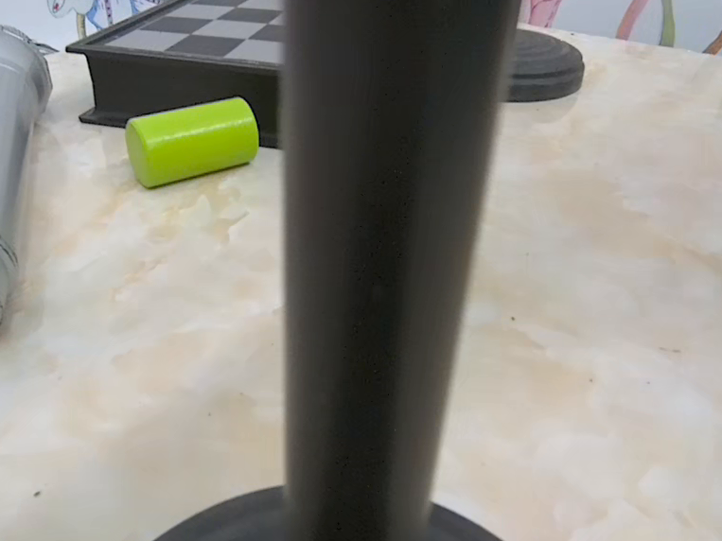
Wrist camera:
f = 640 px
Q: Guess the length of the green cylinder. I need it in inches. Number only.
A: 2.5
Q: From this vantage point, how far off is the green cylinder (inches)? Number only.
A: 12.0
